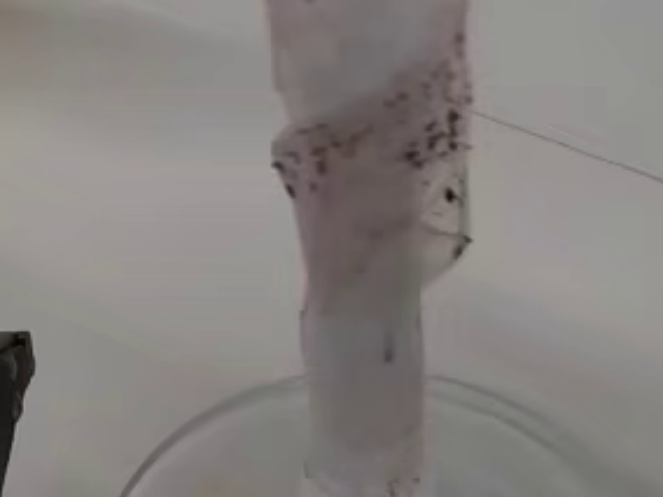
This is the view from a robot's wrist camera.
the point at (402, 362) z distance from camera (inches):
3.8
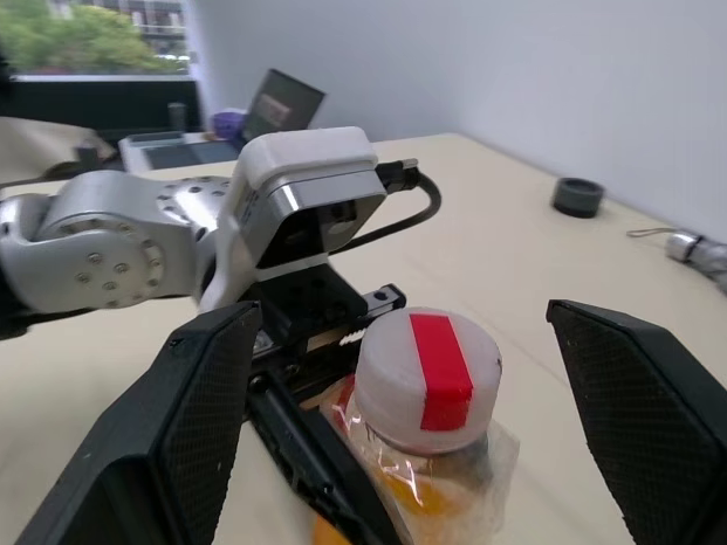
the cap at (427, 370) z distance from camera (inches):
4.5
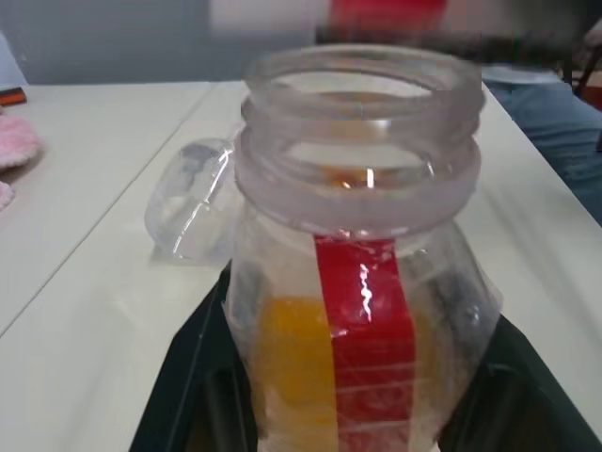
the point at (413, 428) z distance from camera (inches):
2.5
